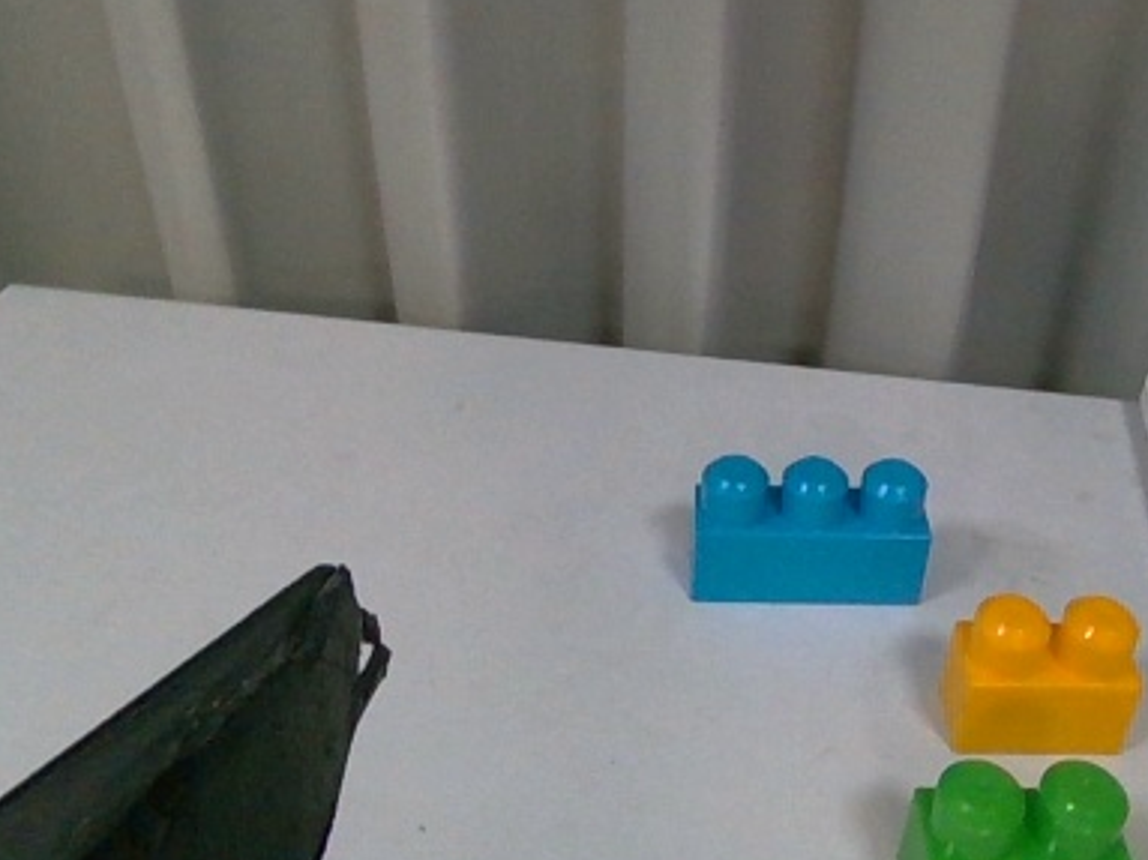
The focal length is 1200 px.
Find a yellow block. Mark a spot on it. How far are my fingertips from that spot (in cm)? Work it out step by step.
Where the fingertips would meet: pixel (853, 606), depth ≈ 10.2 cm
Yellow block: pixel (1050, 675), depth ≈ 42.5 cm
Ahead = object depth - fingertip depth = 42.5 - 10.2 = 32.3 cm
Right of the fingertips ≈ 10.3 cm
Down from the fingertips ≈ 8.4 cm
Distance = √(ahead² + right² + down²) = √(32.3² + 10.3² + 8.4²) = 34.9 cm
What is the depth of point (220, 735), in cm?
7.6
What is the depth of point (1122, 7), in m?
0.631
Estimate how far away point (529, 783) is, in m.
0.424
